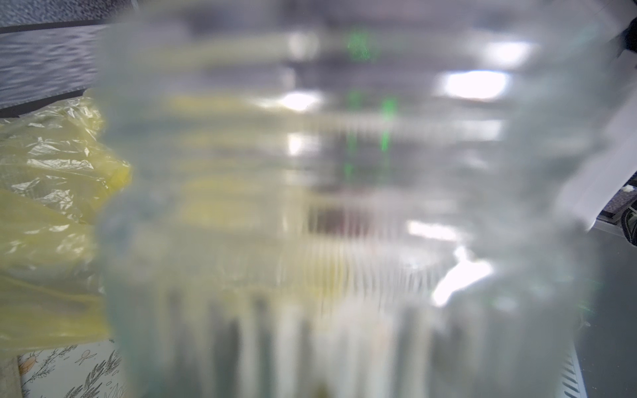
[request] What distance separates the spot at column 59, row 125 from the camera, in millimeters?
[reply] That's 196 mm.
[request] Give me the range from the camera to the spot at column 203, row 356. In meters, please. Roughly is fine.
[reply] Looks like 0.15 m.
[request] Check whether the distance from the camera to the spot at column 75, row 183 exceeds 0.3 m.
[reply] no
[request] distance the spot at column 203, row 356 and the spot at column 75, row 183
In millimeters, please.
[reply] 170 mm or so.
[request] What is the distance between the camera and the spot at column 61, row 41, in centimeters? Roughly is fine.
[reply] I'd say 37 cm.
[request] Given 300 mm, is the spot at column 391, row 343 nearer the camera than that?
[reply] yes
